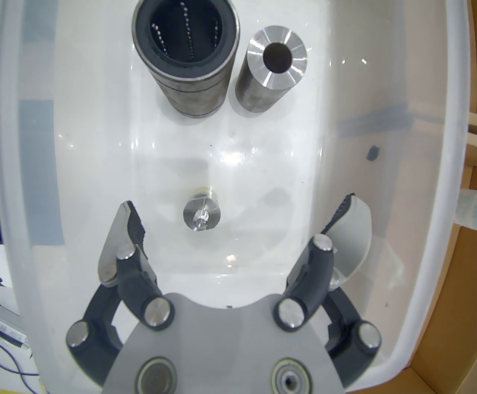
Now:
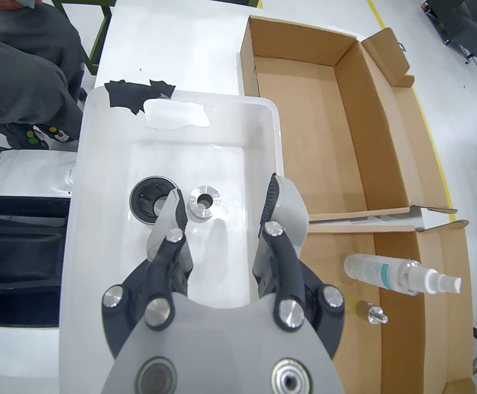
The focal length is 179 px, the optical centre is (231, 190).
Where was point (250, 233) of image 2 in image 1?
[324, 142]
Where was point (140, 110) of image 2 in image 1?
out of view
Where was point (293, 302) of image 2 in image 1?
on the gripper
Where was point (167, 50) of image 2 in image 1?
out of view
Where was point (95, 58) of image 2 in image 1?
out of view
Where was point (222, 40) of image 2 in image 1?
out of view
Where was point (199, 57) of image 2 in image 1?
out of view
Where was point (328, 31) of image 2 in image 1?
out of view
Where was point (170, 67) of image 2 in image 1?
out of view
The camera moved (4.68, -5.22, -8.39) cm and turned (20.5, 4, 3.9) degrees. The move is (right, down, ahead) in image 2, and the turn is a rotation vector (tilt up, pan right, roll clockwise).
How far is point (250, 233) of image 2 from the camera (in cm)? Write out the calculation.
In image 1: (324, 142)
Lens distortion: small
Without the rotation = (324, 142) rotated by (-20.5, -4, -3.9) degrees = (305, 202)
Shift in x = 305 - 250 = 55 px
Pixels from centre = 305 - 231 = 74 px
Depth = (focal length × move right - pixels from centre × move ahead) / shift = (179 × 4.68 - 74 × (-8.39)) / 55 = (837.72 - (-620.86)) / 55 = 1458.58 / 55 = 26.5 cm
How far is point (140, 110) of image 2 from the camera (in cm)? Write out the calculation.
In image 1: out of view, so can't triangulate
Estimated depth ≈ 19.8 cm
